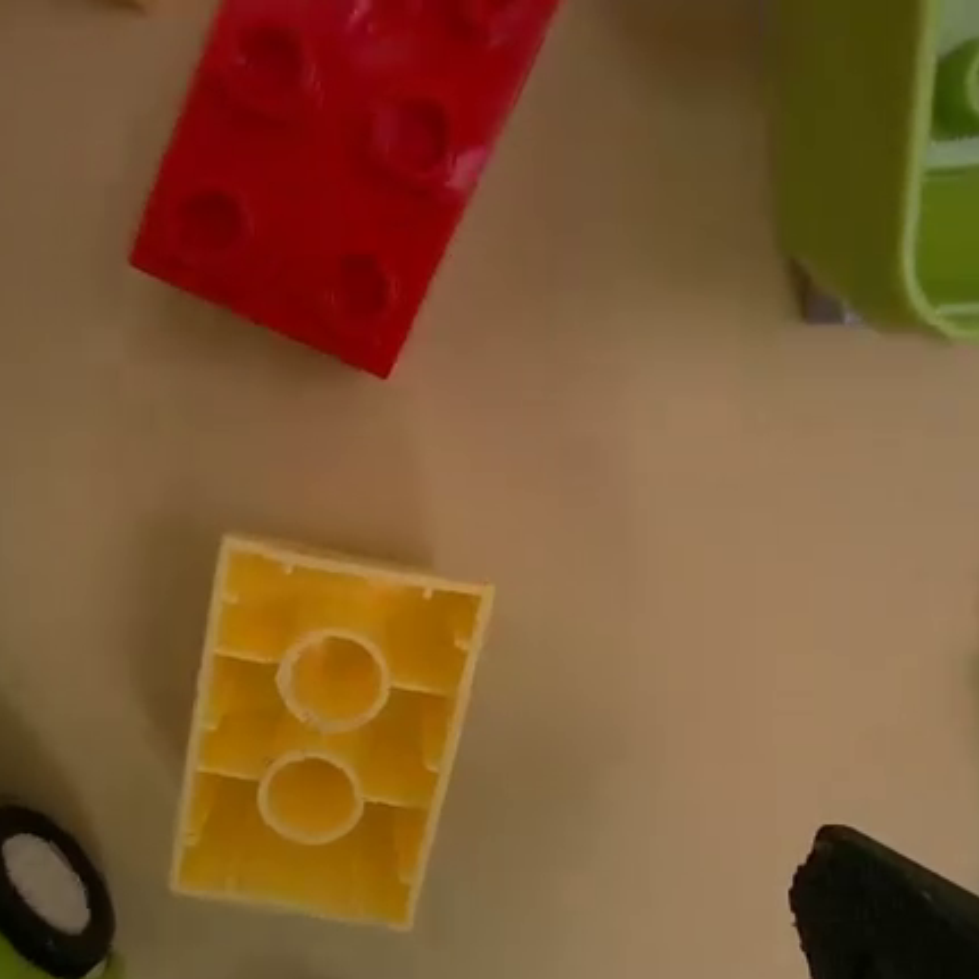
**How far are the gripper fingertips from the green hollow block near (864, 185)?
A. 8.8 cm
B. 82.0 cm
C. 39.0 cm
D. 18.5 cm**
A.

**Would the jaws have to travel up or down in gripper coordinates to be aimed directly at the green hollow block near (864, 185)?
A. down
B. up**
B.

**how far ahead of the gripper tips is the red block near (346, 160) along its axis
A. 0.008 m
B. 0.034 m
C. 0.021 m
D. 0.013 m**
B.

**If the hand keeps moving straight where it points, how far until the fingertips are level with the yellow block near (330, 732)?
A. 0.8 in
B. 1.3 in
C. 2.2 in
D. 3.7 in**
A.

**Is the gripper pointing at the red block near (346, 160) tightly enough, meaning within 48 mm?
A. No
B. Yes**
A.

